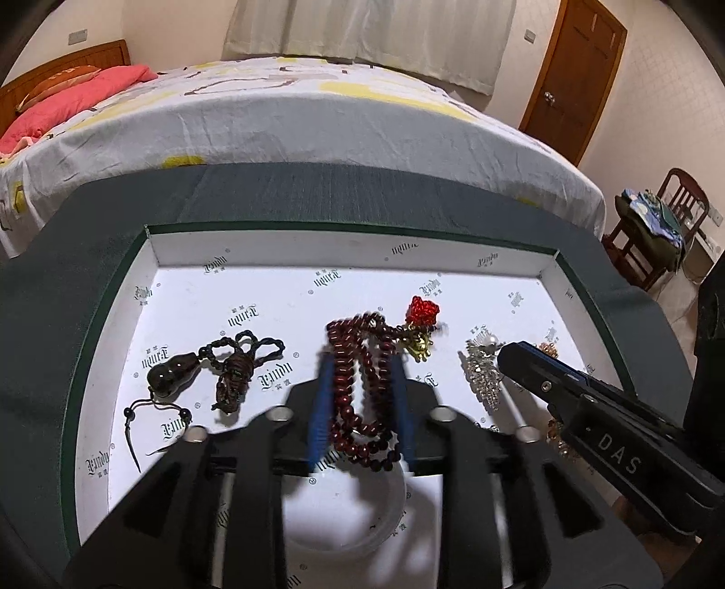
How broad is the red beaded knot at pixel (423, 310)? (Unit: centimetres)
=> around 1.8 centimetres
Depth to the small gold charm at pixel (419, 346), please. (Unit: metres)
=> around 0.154 metres
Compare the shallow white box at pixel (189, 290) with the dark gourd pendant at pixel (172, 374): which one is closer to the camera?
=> the dark gourd pendant
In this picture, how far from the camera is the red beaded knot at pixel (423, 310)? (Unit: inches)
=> around 6.4 inches
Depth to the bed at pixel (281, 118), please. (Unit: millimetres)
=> around 311 millimetres
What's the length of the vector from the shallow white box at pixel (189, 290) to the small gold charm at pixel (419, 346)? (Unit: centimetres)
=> around 14.5 centimetres
